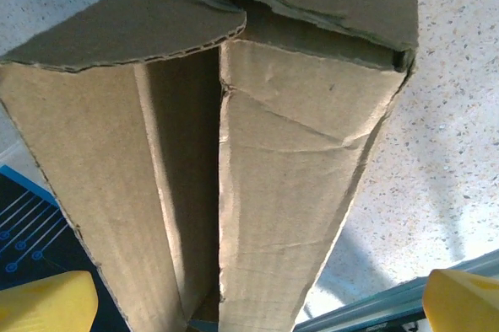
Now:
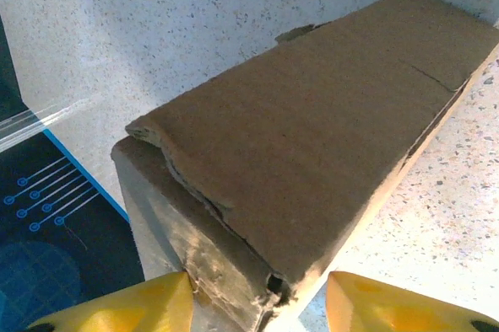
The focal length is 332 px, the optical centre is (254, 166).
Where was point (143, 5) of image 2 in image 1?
out of view
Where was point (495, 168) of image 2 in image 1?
[431, 29]
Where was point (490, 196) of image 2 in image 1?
[434, 59]
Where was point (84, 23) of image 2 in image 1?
[23, 23]
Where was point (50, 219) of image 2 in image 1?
[27, 256]
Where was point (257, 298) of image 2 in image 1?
moved
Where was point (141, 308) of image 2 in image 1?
on the gripper
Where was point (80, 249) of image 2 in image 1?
hidden
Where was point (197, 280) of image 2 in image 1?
moved
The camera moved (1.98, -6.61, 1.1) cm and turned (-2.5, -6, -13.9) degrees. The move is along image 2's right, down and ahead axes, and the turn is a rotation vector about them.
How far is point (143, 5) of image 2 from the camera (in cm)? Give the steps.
In image 1: out of view, so can't triangulate
Estimated depth ≈ 28.2 cm
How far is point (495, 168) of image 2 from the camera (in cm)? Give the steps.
In image 1: (431, 29)
Lens distortion: small
Without the rotation = (431, 29) rotated by (2.5, 6, 13.9) degrees = (515, 57)
Parallax in y = 57 − 168 = -111 px
Pixels from centre = 57 − 166 = -109 px
Depth = (focal length × move down − pixels from centre × move ahead) / parallax = (332 × (-6.61) − (-109) × 1.1) / (-111) = (-2194.52 − (-119.9)) / (-111) = -2074.62 / (-111) = 18.7 cm
